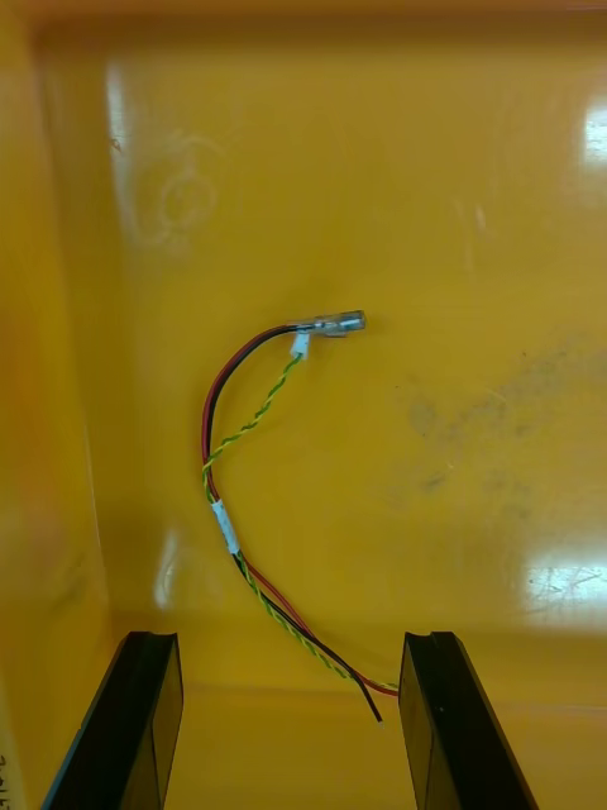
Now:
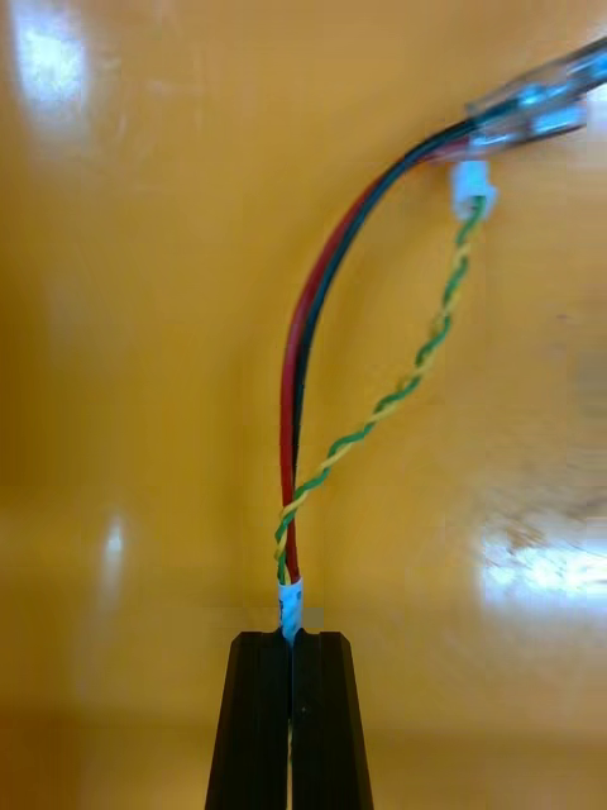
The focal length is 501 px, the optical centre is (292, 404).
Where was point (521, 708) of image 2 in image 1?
[420, 609]
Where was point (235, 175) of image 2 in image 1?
[236, 329]
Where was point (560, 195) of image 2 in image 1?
[389, 330]
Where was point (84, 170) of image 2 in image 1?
[168, 330]
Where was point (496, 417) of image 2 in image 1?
[375, 436]
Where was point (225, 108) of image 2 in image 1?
[230, 302]
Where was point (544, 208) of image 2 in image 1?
[382, 336]
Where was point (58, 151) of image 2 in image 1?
[157, 323]
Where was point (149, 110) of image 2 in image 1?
[196, 305]
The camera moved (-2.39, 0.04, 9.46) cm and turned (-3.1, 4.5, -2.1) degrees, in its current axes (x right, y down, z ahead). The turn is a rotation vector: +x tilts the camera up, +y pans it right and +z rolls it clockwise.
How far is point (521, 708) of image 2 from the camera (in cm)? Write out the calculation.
Same point in image 1: (420, 609)
Lens distortion: small
With the camera's turn undone = (420, 609) rotated by (3.1, -4.5, 2.1) degrees = (370, 579)
Shift in x = 370 − 521 = -151 px
Pixels from centre = 370 − 292 = 78 px
Depth = (focal length × move right − pixels from centre × move ahead) / shift = (501 × (-2.39) − 78 × 9.46) / (-151) = (-1197.39 − 737.88) / (-151) = -1935.27 / (-151) = 12.8 cm
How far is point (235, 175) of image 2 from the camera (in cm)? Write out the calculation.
Same point in image 1: (236, 329)
Lens distortion: small
With the camera's turn undone = (236, 329) rotated by (3.1, -4.5, 2.1) degrees = (198, 297)
Shift in y = 297 − 175 = 122 px
Pixels from centre = 297 − 404 = -107 px
Depth = (focal length × move down − pixels from centre × move ahead) / shift = (501 × 0.04 − (-107) × 9.46) / 122 = (20.04 − (-1012.22)) / 122 = 1032.26 / 122 = 8.5 cm
